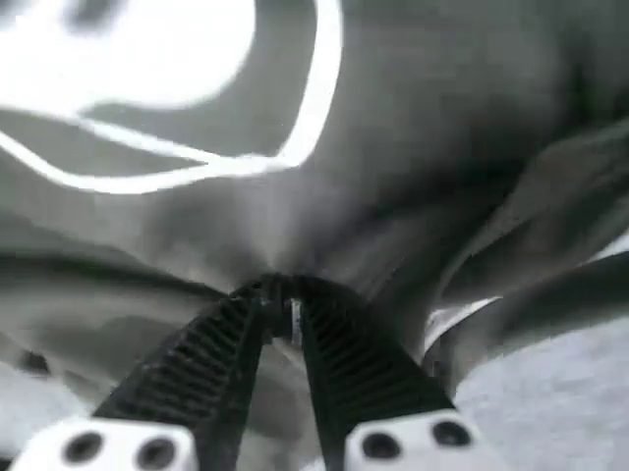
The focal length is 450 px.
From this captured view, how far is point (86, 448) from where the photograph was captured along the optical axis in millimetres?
74

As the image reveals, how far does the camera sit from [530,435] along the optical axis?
174 millimetres

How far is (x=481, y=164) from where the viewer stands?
10.3cm

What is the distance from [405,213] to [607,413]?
4.69 inches

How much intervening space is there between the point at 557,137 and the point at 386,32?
4.4 cm

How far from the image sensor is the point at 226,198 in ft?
0.374

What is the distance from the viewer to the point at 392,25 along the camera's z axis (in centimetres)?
8.7

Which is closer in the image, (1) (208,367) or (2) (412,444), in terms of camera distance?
(2) (412,444)

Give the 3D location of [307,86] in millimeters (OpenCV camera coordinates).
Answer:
(0, -31, 96)

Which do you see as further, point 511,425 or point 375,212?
point 511,425

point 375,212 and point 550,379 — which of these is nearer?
point 375,212

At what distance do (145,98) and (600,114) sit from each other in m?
0.098

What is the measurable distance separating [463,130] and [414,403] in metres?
0.058

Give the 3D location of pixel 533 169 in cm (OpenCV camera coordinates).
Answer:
(5.1, -1.4, 10.2)

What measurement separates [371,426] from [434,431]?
0.037 feet

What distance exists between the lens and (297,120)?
0.330ft

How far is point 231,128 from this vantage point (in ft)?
0.339

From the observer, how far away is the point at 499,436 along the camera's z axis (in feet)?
0.576

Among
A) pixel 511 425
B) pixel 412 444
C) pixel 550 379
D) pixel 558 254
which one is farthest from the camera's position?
pixel 511 425

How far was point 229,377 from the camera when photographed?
0.092 meters

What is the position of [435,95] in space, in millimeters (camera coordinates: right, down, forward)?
(27, -28, 94)

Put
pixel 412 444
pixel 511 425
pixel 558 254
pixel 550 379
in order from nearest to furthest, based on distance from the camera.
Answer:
pixel 412 444
pixel 558 254
pixel 550 379
pixel 511 425

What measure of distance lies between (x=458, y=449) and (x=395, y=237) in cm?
5.5
